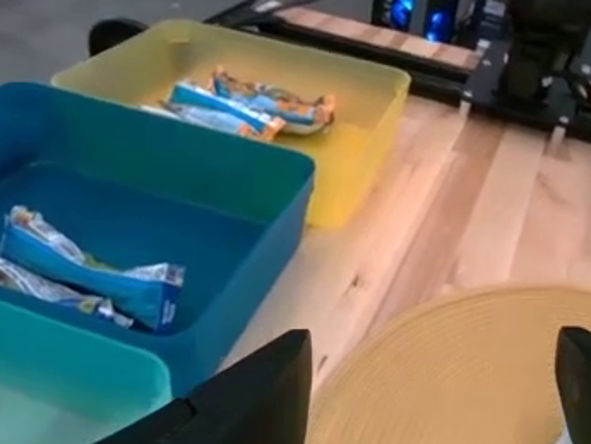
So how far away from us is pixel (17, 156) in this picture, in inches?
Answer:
The camera is 19 in from pixel (17, 156).
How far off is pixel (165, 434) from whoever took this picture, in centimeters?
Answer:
7 cm from the camera.
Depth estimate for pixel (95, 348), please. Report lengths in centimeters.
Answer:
Roughly 27 cm from the viewpoint.
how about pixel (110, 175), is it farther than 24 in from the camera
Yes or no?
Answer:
no
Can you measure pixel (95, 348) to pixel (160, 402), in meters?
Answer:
~0.04 m
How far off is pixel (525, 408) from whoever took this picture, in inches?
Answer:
That's 12 in.
